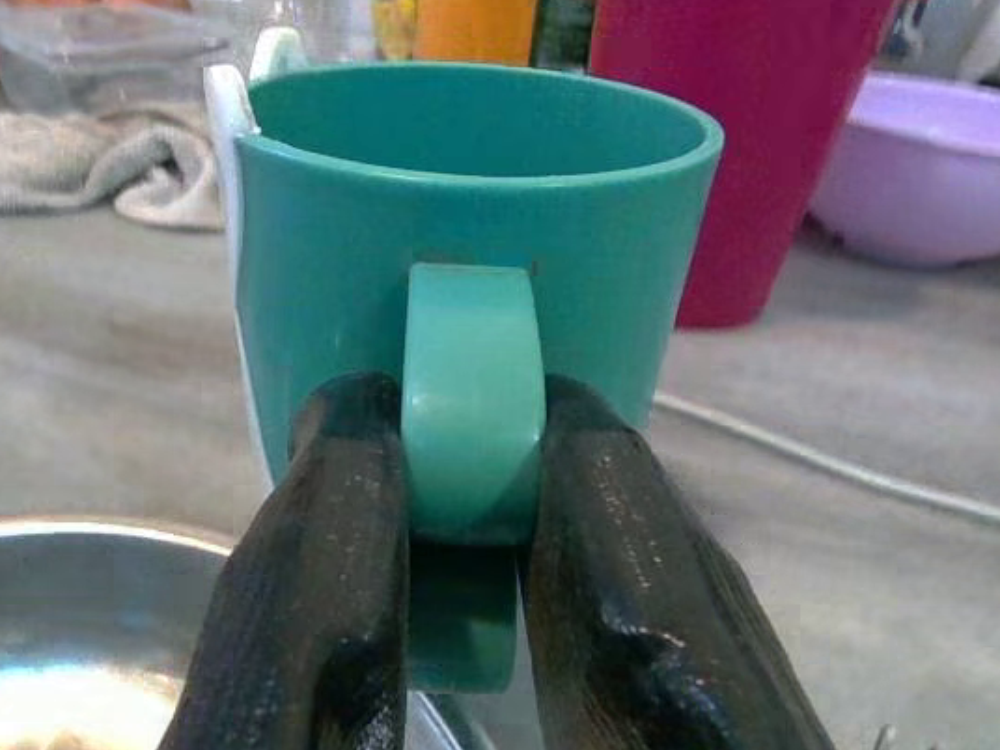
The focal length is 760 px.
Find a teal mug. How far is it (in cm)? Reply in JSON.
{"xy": [472, 232], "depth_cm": 9.5}
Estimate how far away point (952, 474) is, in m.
0.22
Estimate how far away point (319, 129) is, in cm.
16.3
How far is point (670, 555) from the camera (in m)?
0.06
